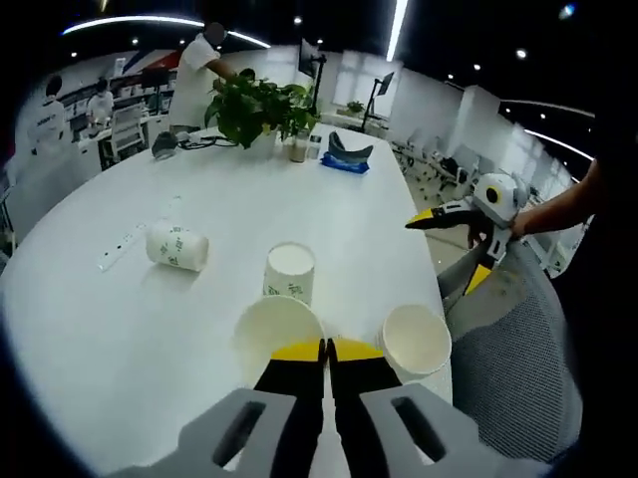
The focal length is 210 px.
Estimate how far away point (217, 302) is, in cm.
25.0
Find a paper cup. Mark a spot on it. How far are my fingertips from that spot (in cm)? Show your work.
Where the fingertips would meet: pixel (319, 319), depth: about 12.4 cm
Paper cup: pixel (289, 276), depth: about 21.0 cm
Forward = object depth - fingertip depth = 21.0 - 12.4 = 8.6 cm
Right of the fingertips: about -3.2 cm
Down from the fingertips: about -1.2 cm
Distance = sqrt(forward^2 + right^2 + down^2) = sqrt(8.6^2 + (-3.2)^2 + (-1.2)^2) = 9.3 cm
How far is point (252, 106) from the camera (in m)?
0.510
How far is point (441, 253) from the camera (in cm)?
191.3
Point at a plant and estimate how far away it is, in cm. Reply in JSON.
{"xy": [251, 107], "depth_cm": 51.0}
